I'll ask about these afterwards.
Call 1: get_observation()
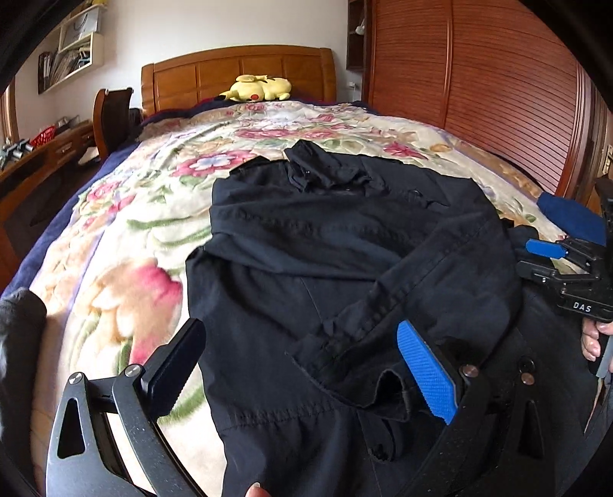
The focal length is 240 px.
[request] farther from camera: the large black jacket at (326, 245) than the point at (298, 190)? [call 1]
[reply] no
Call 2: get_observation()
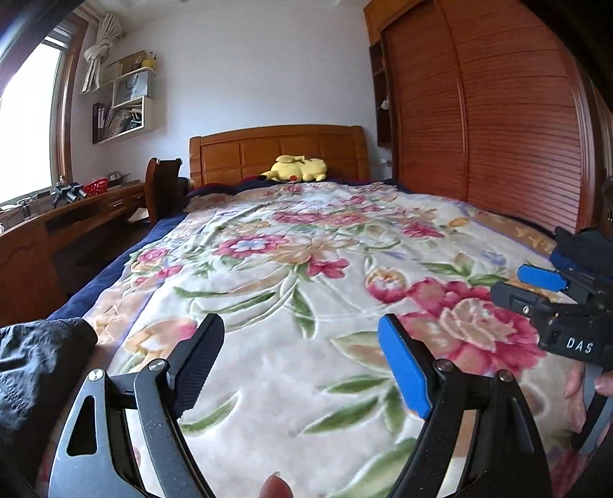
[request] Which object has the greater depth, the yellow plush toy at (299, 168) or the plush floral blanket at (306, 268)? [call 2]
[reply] the yellow plush toy
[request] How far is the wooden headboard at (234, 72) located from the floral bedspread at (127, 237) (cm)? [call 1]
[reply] 160.1 cm
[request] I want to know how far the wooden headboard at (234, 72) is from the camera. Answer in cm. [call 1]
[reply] 124.3 cm
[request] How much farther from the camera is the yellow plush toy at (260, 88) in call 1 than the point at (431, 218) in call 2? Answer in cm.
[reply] 41.2 cm
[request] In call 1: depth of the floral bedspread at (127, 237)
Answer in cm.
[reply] 28.4 cm
